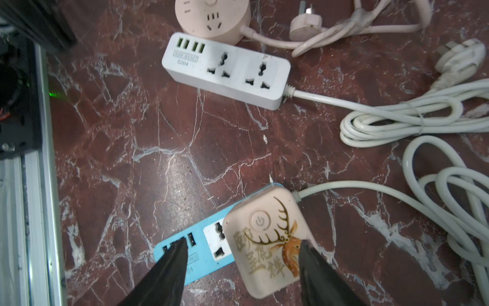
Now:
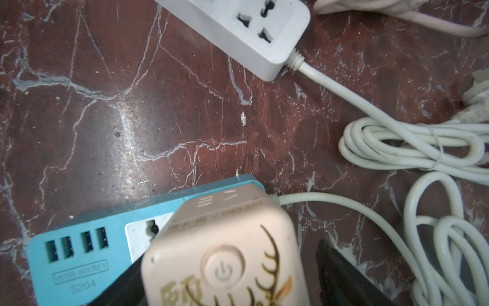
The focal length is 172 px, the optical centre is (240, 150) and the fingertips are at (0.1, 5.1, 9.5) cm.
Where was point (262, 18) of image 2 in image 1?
[260, 76]
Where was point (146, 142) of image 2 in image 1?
[207, 172]
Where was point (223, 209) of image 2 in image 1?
[255, 196]
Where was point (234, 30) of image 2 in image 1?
[245, 89]
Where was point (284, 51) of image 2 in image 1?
[279, 90]
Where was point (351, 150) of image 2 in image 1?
[350, 138]
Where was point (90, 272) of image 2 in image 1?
[189, 262]
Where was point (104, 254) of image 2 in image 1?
[194, 249]
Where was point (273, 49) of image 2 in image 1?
[272, 91]
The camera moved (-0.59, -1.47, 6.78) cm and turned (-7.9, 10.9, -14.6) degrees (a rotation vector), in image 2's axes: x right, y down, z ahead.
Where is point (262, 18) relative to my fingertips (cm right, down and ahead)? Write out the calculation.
Match in image 1: (260, 76)
Lens distortion: small
Without the rotation = (260, 76) rotated by (7.9, -10.9, 14.6) degrees = (250, 51)
Parallax in y = 51 - 18 = 33 px
Pixels from centre = 51 - 150 = -99 px
Depth = (focal length * move down - pixels from centre * move ahead) / parallax = (172 * (-1.47) - (-99) * 6.78) / 33 = (-252.84 - (-671.22)) / 33 = 418.38 / 33 = 12.7 cm
Right of the camera: about 1.6 cm
Down from the camera: about -9.1 cm
Offset = (right, down, depth) - fingertips = (1.6, -9.1, 12.7) - (0.1, 5.1, 9.5) = (1.5, -14.2, 3.2) cm
Between the fingers? no
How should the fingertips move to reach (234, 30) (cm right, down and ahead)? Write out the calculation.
Match in image 1: (245, 89)
Lens distortion: small
Without the rotation = (245, 89) rotated by (7.9, -10.9, 14.6) degrees = (231, 60)
Parallax in y = 60 - 30 = 30 px
Pixels from centre = 60 - 150 = -90 px
Depth = (focal length * move down - pixels from centre * move ahead) / parallax = (172 * (-1.47) - (-90) * 6.78) / 30 = (-252.84 - (-610.2)) / 30 = 357.36 / 30 = 11.9 cm
Right of the camera: about -0.4 cm
Down from the camera: about -7.7 cm
Offset = (right, down, depth) - fingertips = (-0.4, -7.7, 11.9) - (0.1, 5.1, 9.5) = (-0.5, -12.8, 2.4) cm
Between the fingers? no
